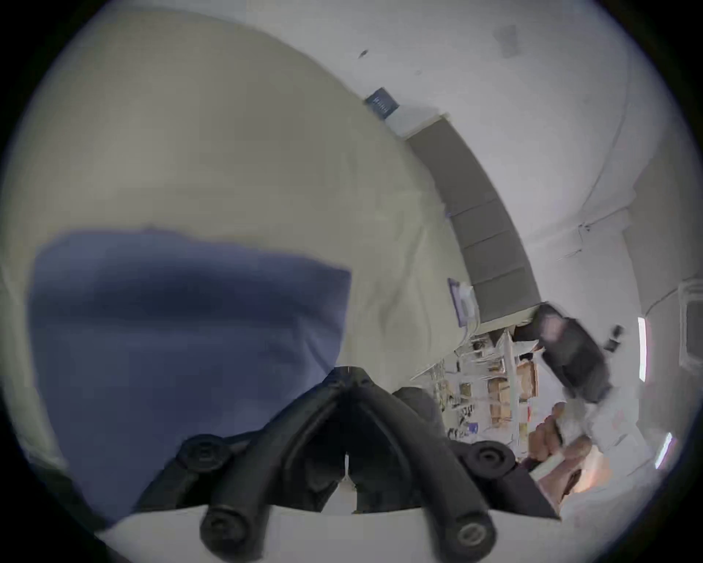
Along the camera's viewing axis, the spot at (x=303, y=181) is 9.2 inches out.
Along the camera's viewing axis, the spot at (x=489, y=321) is 28.7 inches out.
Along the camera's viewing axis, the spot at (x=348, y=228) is 11.2 inches out.
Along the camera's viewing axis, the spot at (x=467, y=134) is 43.2 inches out.
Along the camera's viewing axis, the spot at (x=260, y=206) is 6.8 inches out.
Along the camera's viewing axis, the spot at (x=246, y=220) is 6.2 inches out.
